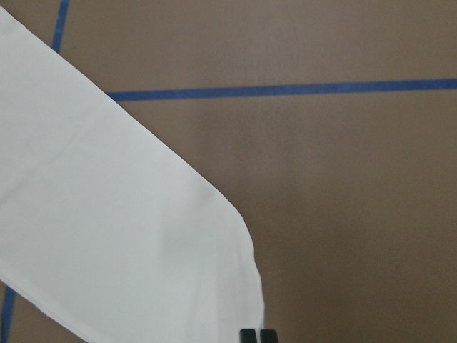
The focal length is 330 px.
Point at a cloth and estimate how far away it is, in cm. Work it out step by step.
Position in the image: (123, 244)
Edge pixels: (21, 295), (156, 137)
Size in pixels = √((156 − 21)² + (295 − 137)²) = 208 px
Real size ≈ 17.2 cm
Depth = focal length × real size ÷ size in pixels = 330 × 17.2 ÷ 208 = 27.3 cm
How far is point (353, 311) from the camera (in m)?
0.245
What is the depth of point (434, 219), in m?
0.256
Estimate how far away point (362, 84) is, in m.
0.292
